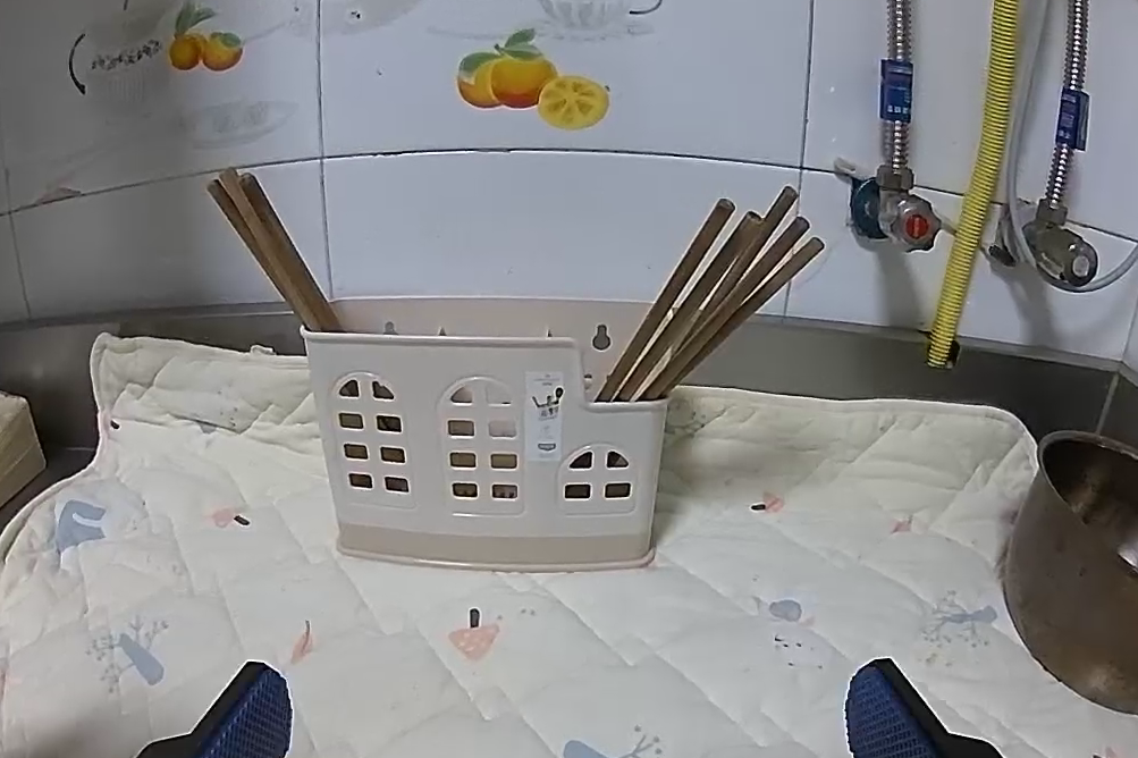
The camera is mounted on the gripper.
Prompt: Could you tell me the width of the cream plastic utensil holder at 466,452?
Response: Around 18.7 cm.

